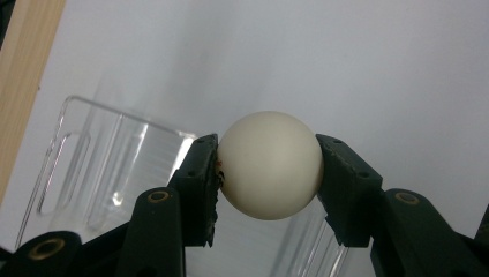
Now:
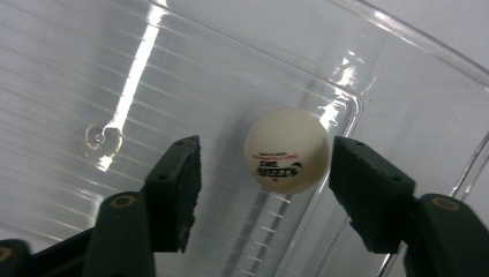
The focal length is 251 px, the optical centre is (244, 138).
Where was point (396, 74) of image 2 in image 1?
hidden
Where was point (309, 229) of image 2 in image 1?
[315, 266]
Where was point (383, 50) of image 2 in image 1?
hidden
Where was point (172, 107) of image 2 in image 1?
hidden
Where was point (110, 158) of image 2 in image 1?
hidden
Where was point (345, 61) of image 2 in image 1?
hidden
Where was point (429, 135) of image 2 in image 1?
hidden
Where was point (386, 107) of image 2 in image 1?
hidden
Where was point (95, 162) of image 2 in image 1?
hidden
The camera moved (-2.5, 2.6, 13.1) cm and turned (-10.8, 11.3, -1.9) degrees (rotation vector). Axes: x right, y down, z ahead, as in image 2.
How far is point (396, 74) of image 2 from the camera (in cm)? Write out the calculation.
Same point in image 1: hidden, so can't triangulate
Depth by eye ≈ 14.5 cm
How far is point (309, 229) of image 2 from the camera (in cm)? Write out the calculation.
Same point in image 1: (315, 266)
Lens distortion: small
With the camera's turn undone = (315, 266) rotated by (10.8, -11.3, 1.9) degrees = (257, 209)
Parallax in x = 257 - 309 = -52 px
Pixels from centre = 257 - 244 = 13 px
Depth = (focal length · move right - pixels from centre · move ahead) / parallax = (251 · (-2.5) - 13 · 13.1) / (-52) = (-627.5 - 170.3) / (-52) = -797.8 / (-52) = 15.3 cm
